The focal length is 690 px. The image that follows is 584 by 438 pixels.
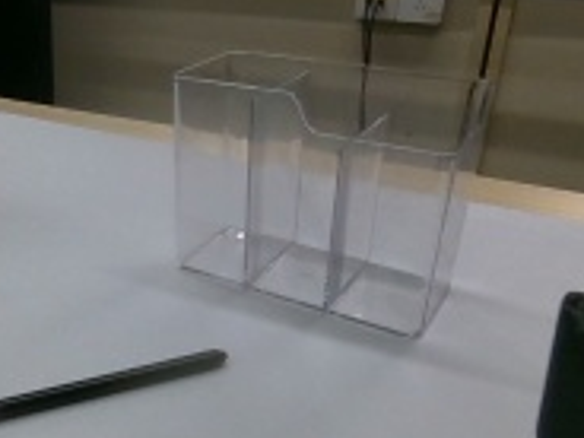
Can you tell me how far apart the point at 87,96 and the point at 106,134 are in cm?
138.2

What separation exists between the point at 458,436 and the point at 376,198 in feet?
0.32

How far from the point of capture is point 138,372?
10.50 inches

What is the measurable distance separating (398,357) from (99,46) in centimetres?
163.8

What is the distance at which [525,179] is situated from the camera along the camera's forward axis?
1.56 meters

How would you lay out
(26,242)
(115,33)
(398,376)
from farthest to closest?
(115,33)
(26,242)
(398,376)

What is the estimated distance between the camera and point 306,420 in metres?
0.26

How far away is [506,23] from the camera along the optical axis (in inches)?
57.68

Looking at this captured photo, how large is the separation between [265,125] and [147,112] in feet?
5.07

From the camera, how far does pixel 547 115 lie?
1504mm

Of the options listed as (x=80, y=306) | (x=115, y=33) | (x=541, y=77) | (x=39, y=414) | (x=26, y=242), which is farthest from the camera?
(x=115, y=33)

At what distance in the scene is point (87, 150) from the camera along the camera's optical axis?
508 millimetres

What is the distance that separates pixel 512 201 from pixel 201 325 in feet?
0.95

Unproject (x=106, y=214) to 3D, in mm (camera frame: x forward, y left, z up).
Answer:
(411, 113, 3)

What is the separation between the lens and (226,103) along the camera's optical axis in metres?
0.31

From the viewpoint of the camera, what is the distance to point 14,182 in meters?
0.45

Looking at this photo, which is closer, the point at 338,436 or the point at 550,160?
the point at 338,436

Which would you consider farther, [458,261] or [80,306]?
[458,261]

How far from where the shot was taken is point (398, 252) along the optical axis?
30.1 cm

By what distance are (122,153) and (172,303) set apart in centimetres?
21.4

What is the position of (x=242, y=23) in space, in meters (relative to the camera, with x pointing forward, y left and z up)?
(1.614, 0.119, 0.444)

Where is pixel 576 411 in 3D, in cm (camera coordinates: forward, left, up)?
(9.0, -3.3, -2.3)
